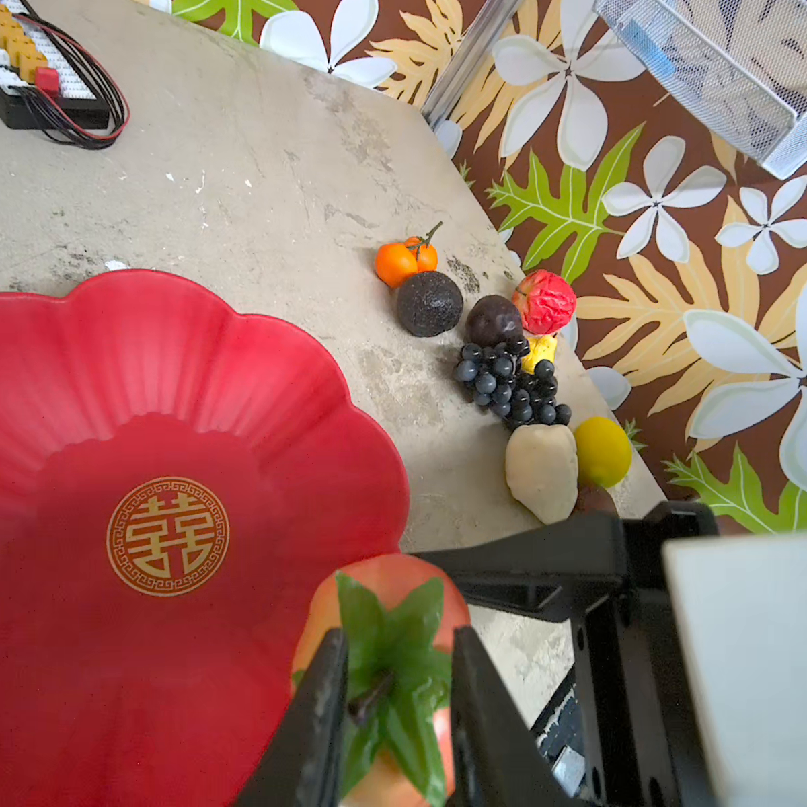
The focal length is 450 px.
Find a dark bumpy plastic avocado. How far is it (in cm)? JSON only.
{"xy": [431, 300], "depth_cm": 41.1}
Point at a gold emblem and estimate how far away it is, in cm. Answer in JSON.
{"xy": [167, 533], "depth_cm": 24.3}
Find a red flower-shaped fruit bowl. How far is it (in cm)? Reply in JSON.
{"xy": [46, 561], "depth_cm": 20.9}
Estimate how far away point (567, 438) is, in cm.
39.5
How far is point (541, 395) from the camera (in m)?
0.46
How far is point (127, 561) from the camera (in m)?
0.23
